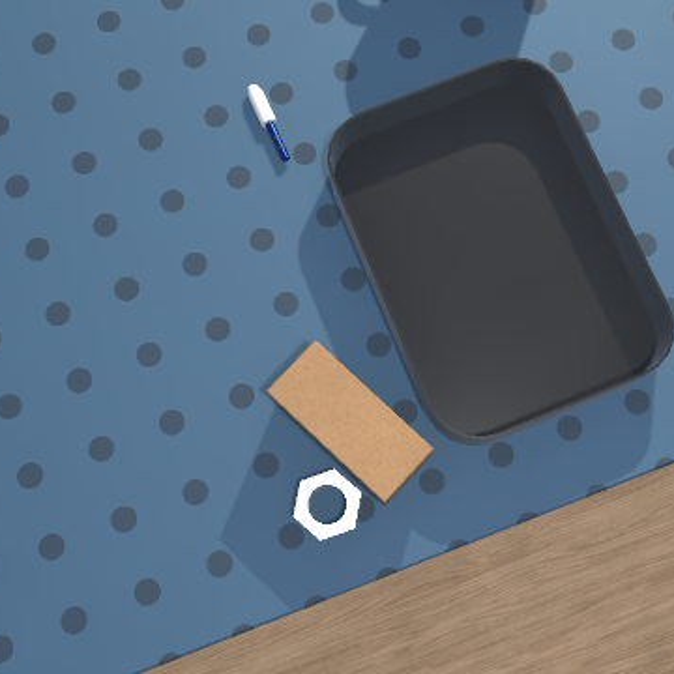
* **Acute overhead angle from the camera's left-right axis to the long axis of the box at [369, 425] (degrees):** 43°
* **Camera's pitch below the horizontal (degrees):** 78°
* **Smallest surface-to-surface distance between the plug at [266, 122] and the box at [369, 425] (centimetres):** 13.8 cm
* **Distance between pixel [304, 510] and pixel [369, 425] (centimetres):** 7.2 cm
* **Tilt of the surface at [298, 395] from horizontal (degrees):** 0°
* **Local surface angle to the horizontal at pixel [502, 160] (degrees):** 0°
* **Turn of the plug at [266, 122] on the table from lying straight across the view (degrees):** 66°
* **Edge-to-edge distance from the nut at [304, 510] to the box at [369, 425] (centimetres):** 0.4 cm
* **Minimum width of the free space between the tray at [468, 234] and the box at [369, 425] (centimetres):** 1.6 cm
